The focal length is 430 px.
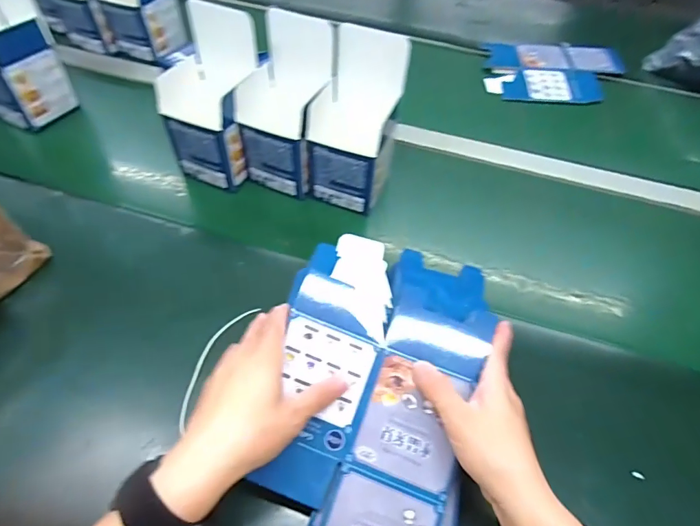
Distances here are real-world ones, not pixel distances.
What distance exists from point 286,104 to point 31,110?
0.339 meters

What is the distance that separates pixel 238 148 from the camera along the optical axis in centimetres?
50.8

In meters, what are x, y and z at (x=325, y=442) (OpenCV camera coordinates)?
(-0.018, 0.135, 0.323)

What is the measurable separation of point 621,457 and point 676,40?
70.3 cm

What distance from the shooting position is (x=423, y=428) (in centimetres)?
32.7

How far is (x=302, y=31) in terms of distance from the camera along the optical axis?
0.462 meters

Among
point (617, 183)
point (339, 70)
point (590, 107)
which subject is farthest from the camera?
point (590, 107)

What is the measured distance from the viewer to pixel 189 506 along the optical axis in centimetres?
24.2

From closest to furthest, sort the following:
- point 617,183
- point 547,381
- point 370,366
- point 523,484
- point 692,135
point 523,484
point 370,366
point 547,381
point 617,183
point 692,135

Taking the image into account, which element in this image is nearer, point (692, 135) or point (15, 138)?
point (15, 138)

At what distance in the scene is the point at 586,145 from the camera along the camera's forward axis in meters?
0.712

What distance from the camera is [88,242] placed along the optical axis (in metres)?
0.480

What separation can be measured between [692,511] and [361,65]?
0.521 meters

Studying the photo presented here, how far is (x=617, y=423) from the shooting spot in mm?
386

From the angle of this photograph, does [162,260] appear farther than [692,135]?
No

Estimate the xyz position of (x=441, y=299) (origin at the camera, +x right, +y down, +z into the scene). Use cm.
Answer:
(8.3, 3.3, 38.8)

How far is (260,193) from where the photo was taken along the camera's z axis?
54.5 centimetres

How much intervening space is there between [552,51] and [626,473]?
2.155ft

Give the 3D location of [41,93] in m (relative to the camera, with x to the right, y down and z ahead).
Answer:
(-0.403, -0.220, 0.560)

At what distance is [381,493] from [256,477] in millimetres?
93

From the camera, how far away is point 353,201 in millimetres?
517

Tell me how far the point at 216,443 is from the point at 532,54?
0.764 metres

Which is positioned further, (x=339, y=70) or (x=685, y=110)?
(x=685, y=110)
